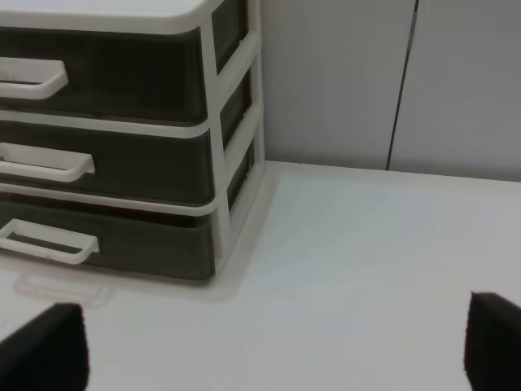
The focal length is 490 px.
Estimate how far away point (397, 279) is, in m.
0.525
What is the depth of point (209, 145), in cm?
44.4
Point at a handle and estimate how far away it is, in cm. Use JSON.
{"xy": [37, 231], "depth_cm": 50.0}
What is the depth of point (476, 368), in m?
0.107
